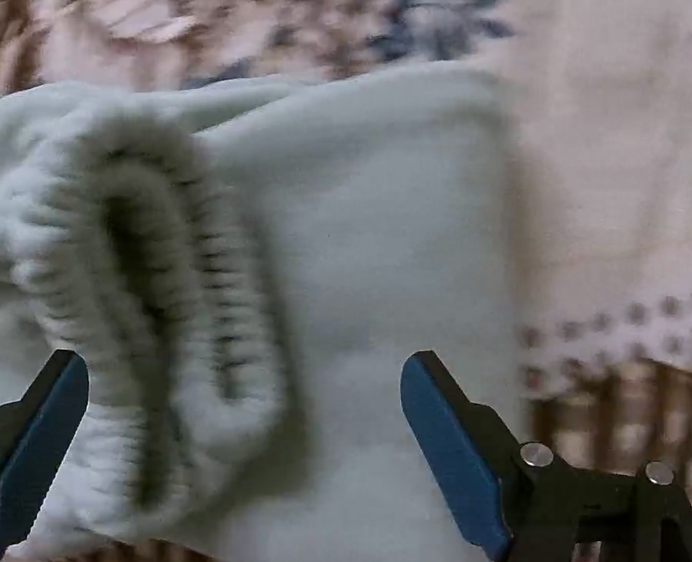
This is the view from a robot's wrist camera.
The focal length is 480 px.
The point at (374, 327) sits 179 mm from the camera.
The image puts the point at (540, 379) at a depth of 225 mm.
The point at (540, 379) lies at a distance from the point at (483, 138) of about 125 mm.
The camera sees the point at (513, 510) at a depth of 74 mm.
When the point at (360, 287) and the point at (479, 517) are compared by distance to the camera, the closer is the point at (479, 517).
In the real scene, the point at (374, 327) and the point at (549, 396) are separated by 114 mm, point to point.
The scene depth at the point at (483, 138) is 168 mm.
